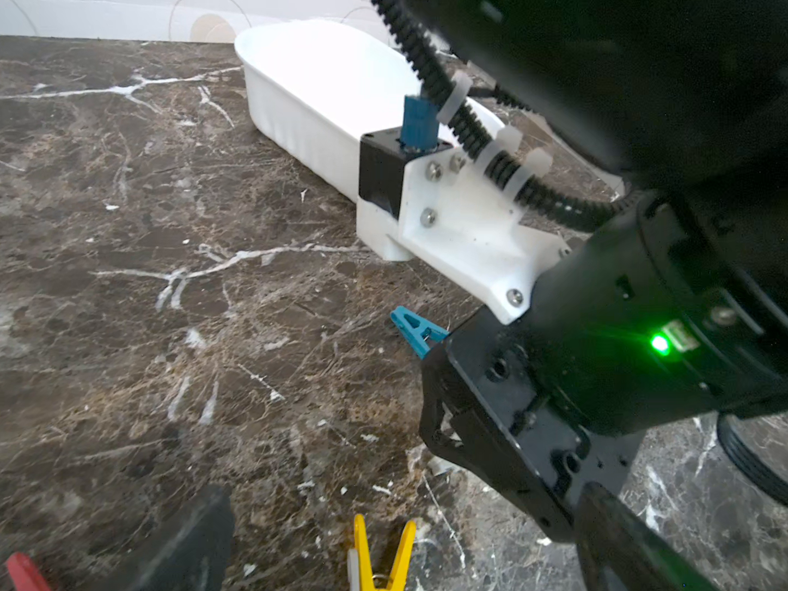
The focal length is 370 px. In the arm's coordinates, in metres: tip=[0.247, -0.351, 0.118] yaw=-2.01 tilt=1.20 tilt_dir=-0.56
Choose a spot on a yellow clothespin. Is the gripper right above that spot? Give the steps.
Yellow clothespin: at (380, 573)
Going straight down, the gripper lands at: (336, 565)
Offset right in the image ≈ 0.022 m
Offset up in the image ≈ -0.003 m
Image right, in the arm's axes = (cos(yaw), sin(yaw)) = (cos(-2.01), sin(-2.01)) = (-0.425, -0.905)
Image up, in the arm's axes = (-sin(yaw), cos(yaw)) = (0.905, -0.425)
Move = offset right * image right + offset up * image up = 0.022 * (-0.425, -0.905) + (-0.003) * (0.905, -0.425) = (-0.012, -0.019) m
Target = tip + move = (0.247, -0.351) + (-0.012, -0.019) = (0.235, -0.370) m
Distance to move = sqrt((-0.012)^2 + (-0.019)^2) = 0.022 m
Lined up (within 0.02 m)? 0.022 >= 0.02, so no
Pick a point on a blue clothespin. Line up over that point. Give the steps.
Blue clothespin: at (416, 328)
Going straight down, the gripper lands at: (336, 565)
Offset right in the image ≈ 0.041 m
Offset up in the image ≈ 0.130 m
Image right, in the arm's axes = (cos(yaw), sin(yaw)) = (cos(-2.01), sin(-2.01)) = (-0.425, -0.905)
Image up, in the arm's axes = (-sin(yaw), cos(yaw)) = (0.905, -0.425)
Move = offset right * image right + offset up * image up = 0.041 * (-0.425, -0.905) + 0.130 * (0.905, -0.425) = (0.100, -0.092) m
Target = tip + move = (0.247, -0.351) + (0.100, -0.092) = (0.347, -0.443) m
Distance to move = sqrt(0.100^2 + (-0.092)^2) = 0.136 m
Lined up before the move (within 0.02 m)? 0.136 >= 0.02, so no
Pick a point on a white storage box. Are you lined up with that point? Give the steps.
White storage box: at (312, 85)
Going straight down, the gripper lands at: (336, 565)
Offset right in the image ≈ -0.076 m
Offset up in the image ≈ 0.415 m
Image right, in the arm's axes = (cos(yaw), sin(yaw)) = (cos(-2.01), sin(-2.01)) = (-0.425, -0.905)
Image up, in the arm's axes = (-sin(yaw), cos(yaw)) = (0.905, -0.425)
Move = offset right * image right + offset up * image up = -0.076 * (-0.425, -0.905) + 0.415 * (0.905, -0.425) = (0.408, -0.108) m
Target = tip + move = (0.247, -0.351) + (0.408, -0.108) = (0.655, -0.459) m
Distance to move = sqrt(0.408^2 + (-0.108)^2) = 0.422 m
Lined up (within 0.02 m)? 0.422 >= 0.02, so no
